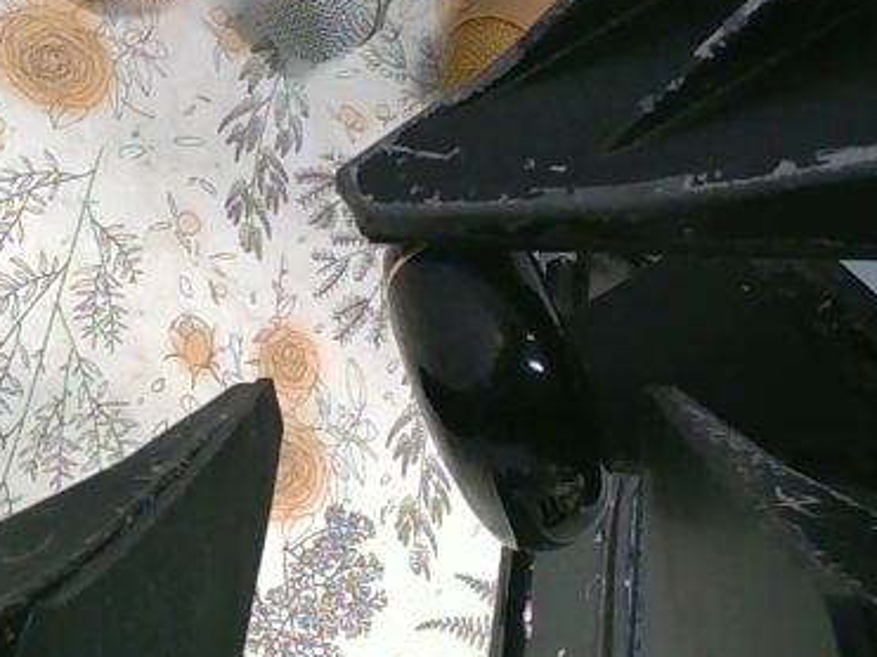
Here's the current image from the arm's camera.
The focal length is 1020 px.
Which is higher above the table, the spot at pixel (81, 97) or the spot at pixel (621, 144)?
the spot at pixel (621, 144)
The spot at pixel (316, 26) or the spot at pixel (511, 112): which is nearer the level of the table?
the spot at pixel (316, 26)
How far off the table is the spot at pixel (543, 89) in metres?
0.252 m
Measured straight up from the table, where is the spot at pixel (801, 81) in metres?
0.280 m
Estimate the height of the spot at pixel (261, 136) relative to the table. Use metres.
0.000 m
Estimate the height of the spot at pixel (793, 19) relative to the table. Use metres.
0.281 m
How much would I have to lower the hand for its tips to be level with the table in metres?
0.223 m
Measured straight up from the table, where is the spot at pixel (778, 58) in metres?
0.277 m
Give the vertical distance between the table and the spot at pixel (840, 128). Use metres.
0.284 m
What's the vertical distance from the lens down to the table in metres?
0.340 m
